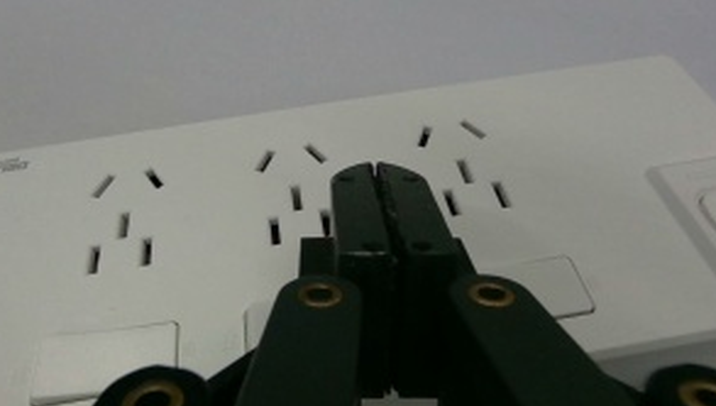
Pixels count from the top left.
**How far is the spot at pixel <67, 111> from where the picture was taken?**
19.0 centimetres.

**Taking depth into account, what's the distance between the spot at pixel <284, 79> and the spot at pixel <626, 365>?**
14.2 centimetres.

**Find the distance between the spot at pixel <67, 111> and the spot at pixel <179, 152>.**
7.8 centimetres.

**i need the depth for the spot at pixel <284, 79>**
19.7 centimetres.

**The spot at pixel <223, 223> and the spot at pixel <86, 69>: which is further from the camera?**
The spot at pixel <86, 69>.

